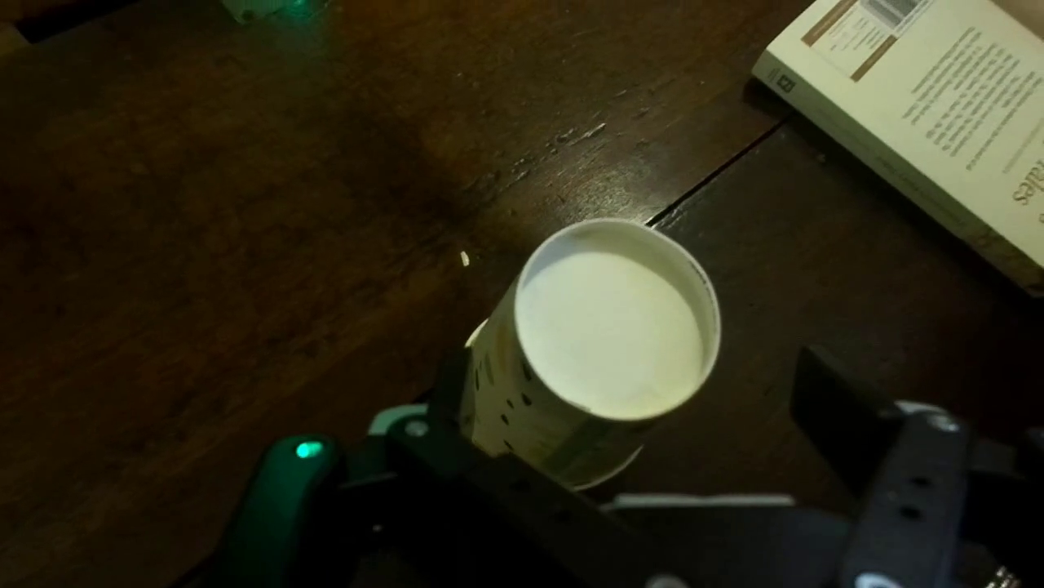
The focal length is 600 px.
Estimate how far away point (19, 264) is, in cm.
28.3
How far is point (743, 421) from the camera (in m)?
0.277
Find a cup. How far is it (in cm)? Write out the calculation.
Pixel: (596, 341)
Edges: (506, 292), (668, 412)
Span in pixels = √((668 − 506)² + (412 − 292)²) = 202 px
Physical span ≈ 5.5 cm
Depth = focal length × physical span / span in pixels = 600 × 5.5 / 202 = 16.3 cm
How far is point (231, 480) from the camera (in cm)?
24.6
